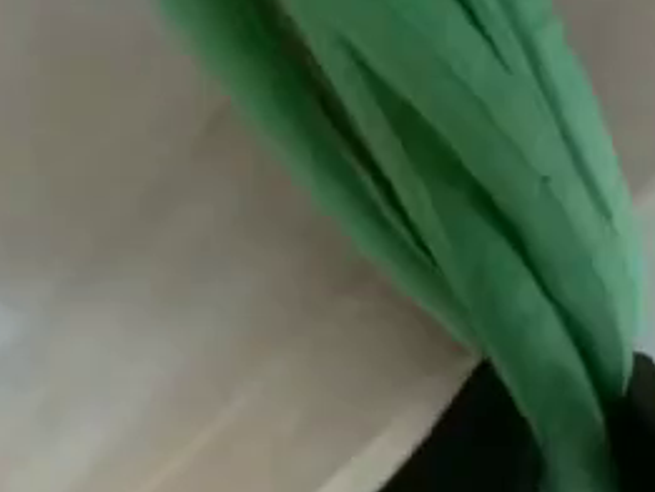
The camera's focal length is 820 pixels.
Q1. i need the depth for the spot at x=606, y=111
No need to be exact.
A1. 8 centimeters

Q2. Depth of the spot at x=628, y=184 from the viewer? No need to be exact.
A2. 8 centimeters

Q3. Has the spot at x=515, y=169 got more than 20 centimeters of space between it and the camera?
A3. No

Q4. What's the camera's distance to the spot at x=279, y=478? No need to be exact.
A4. 10 centimeters

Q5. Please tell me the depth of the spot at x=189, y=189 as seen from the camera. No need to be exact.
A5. 8 centimeters

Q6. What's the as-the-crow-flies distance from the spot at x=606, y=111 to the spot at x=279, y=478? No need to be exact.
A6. 6 centimeters

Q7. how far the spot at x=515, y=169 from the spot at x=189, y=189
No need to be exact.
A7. 3 centimeters

